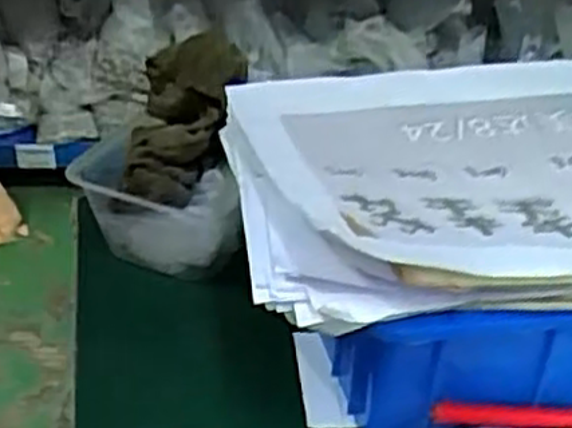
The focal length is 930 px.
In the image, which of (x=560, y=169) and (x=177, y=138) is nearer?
(x=560, y=169)

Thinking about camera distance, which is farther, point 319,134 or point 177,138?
point 177,138

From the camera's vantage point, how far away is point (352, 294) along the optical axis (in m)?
0.394

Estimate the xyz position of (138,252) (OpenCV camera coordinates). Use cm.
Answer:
(-9.1, 2.4, 57.0)

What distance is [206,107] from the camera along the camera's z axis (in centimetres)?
61.5

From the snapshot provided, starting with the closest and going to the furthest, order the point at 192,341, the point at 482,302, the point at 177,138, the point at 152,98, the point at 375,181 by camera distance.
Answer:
the point at 482,302
the point at 375,181
the point at 192,341
the point at 177,138
the point at 152,98

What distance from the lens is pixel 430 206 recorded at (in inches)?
17.50

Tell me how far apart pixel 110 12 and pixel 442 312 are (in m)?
1.883

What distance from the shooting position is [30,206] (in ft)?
6.837

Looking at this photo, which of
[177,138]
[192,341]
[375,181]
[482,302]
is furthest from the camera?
[177,138]

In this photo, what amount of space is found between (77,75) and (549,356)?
1.907 m

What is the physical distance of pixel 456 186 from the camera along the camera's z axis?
46.7 centimetres

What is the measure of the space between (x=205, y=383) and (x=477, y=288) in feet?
0.511

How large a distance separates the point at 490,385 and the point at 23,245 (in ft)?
5.231

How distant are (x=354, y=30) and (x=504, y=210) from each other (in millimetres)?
1535

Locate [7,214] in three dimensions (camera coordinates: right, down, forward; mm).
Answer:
(-591, 1, 1947)

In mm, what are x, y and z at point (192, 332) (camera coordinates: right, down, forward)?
(-53, 66, 517)

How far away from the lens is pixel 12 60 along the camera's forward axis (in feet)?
7.281

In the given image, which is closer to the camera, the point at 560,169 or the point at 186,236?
the point at 560,169

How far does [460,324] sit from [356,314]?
0.047 meters

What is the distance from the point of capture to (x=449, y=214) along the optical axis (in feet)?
1.439

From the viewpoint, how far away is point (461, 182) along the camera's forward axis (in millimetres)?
471

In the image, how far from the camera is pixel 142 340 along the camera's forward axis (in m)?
0.509
